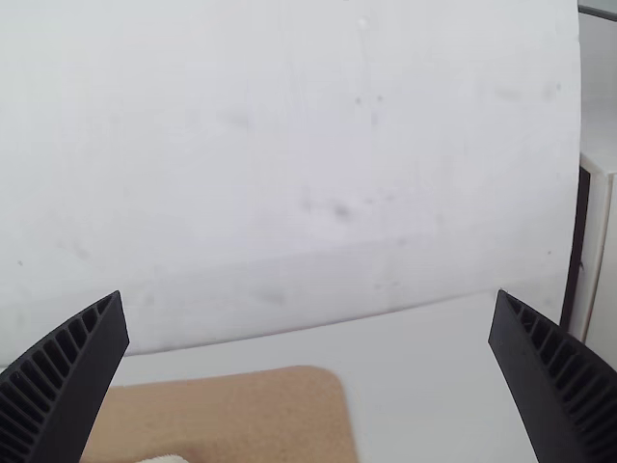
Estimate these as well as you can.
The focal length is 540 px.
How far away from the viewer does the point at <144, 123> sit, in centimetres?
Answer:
Roughly 64.0 cm.
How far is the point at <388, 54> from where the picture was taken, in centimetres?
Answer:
I'd estimate 63.4 cm.
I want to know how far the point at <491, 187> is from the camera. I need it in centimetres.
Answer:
Approximately 75.5 cm.
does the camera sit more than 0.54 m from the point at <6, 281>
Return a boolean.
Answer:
true
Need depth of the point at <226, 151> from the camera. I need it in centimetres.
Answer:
Around 67.6 cm.
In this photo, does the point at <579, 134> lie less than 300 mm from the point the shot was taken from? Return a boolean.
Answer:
false
